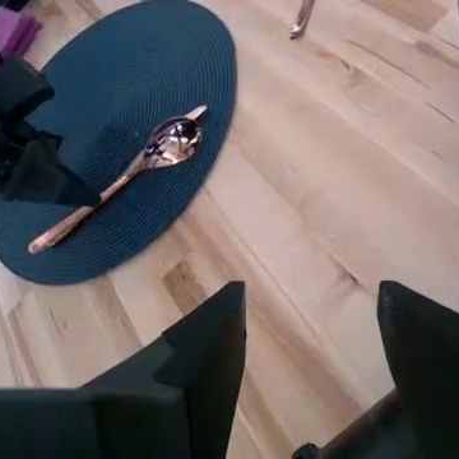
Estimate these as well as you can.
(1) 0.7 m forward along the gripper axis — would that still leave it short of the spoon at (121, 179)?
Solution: no
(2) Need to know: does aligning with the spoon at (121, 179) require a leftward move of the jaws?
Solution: yes
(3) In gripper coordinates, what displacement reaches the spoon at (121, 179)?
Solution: left: 0.177 m, down: 0.049 m, forward: 0.338 m
